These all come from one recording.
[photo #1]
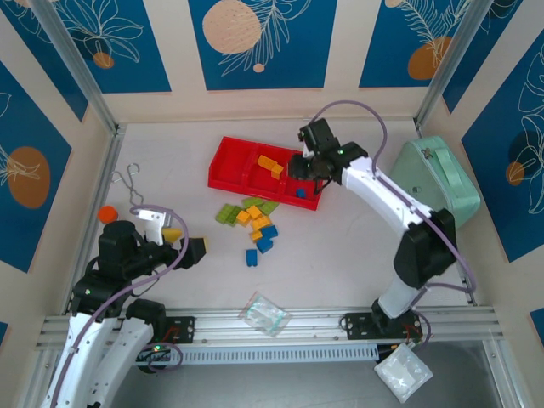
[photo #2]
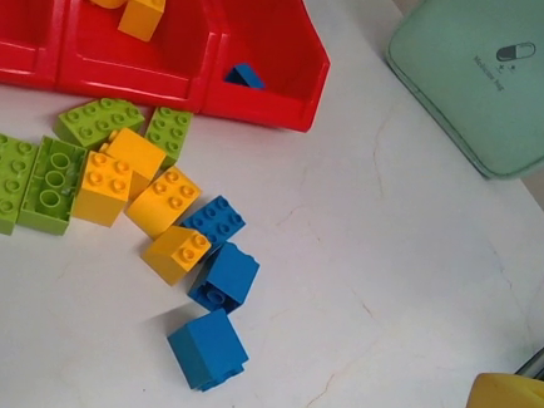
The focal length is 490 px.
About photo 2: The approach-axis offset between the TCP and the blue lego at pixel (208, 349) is 17.5 centimeters.
